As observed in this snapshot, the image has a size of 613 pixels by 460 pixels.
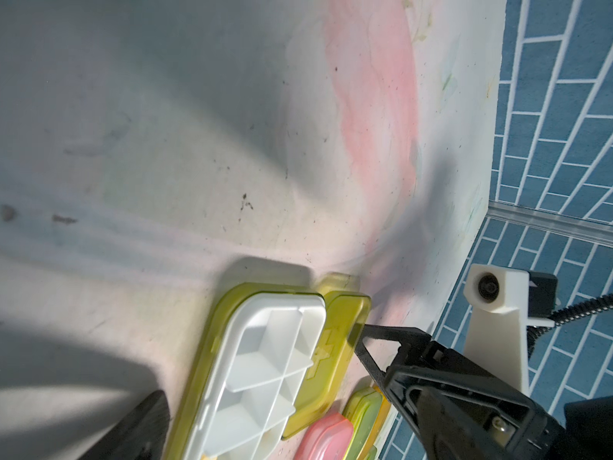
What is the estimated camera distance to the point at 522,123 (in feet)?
1.430

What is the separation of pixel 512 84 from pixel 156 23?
0.471 m

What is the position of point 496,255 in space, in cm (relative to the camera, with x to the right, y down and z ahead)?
(49.8, 6.7, 70.4)

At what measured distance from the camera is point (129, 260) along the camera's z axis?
0.236ft

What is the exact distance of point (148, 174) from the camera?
0.070 m

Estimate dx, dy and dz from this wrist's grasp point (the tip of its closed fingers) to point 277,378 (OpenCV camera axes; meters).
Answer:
(-0.009, 0.009, 0.024)

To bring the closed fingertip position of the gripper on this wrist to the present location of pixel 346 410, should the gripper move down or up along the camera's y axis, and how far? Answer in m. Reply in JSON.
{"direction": "down", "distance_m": 0.132}

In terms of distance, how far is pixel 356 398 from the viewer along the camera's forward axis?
0.282 meters

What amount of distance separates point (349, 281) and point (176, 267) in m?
0.132

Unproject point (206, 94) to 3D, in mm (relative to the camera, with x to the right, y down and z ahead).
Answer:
(-30, -37, 77)

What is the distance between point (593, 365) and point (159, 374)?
0.845 m

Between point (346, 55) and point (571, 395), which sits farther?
point (571, 395)

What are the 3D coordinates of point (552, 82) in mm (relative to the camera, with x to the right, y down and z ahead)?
(309, -173, 357)

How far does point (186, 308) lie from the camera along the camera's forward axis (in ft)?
0.298

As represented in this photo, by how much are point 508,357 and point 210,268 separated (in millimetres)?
187

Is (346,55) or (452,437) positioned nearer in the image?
(452,437)

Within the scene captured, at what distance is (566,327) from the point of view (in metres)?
0.603

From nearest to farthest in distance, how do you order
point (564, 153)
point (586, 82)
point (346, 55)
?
point (346, 55) < point (586, 82) < point (564, 153)

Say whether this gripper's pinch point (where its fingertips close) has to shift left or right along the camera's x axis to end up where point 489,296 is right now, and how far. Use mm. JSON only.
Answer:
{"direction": "right", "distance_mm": 124}

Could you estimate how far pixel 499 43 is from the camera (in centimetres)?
28.8

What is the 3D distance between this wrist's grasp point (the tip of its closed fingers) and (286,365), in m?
0.029

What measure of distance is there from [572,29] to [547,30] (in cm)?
2.0

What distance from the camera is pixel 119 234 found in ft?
0.225

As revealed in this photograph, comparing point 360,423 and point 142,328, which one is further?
point 360,423

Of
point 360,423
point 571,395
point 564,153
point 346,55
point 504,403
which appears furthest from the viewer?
point 571,395

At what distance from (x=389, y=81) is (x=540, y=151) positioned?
1.582 ft

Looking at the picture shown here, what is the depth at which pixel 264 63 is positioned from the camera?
0.291 feet
